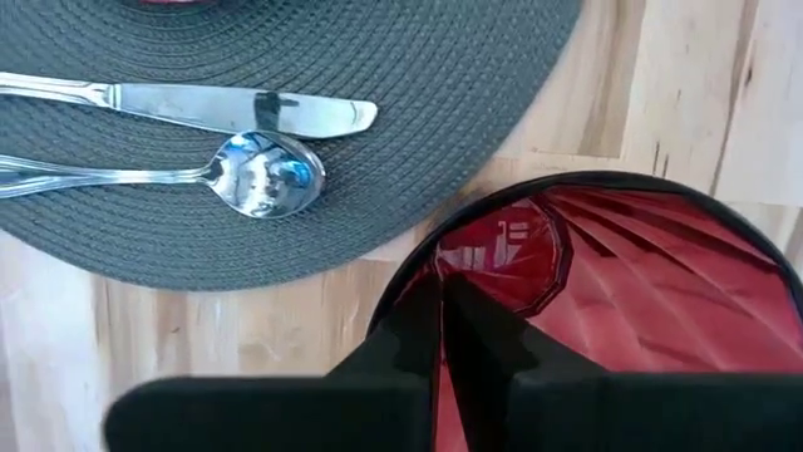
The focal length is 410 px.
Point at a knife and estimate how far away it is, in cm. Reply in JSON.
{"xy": [218, 108], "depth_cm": 18.2}
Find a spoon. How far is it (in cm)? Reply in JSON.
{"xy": [264, 173], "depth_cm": 16.6}
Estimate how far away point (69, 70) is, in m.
0.184
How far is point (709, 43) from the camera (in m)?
0.164
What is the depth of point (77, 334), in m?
0.213
